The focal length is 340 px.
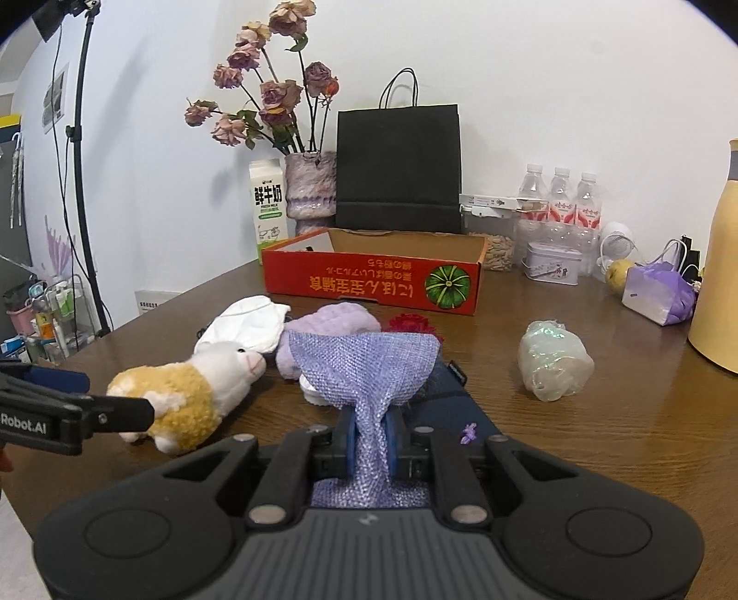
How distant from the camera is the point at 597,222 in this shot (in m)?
0.567

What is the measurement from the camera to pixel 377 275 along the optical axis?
449 mm

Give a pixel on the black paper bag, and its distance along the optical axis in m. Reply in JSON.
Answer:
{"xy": [398, 170], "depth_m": 0.609}

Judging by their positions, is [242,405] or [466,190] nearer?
[242,405]

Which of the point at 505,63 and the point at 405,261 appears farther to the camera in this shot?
the point at 505,63

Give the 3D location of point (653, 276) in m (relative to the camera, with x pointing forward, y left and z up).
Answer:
(0.397, -0.446, 0.088)

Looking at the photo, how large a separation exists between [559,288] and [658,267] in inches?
7.58

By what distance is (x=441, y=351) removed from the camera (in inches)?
13.54

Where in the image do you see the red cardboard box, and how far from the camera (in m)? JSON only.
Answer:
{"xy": [371, 281], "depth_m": 0.456}

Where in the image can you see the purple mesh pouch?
(364, 364)

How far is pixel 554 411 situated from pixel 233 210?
0.931 metres

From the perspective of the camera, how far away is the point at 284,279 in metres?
0.505

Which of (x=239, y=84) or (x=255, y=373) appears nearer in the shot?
(x=255, y=373)

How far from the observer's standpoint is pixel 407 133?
1.877 feet

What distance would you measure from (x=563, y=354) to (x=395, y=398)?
0.172m

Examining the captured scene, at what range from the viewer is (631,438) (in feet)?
0.677

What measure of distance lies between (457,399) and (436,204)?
0.485 meters

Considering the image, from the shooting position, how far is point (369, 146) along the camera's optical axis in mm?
607

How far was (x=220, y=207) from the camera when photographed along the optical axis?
2.923ft

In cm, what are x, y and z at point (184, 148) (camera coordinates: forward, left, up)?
(84.2, 58.2, 57.4)
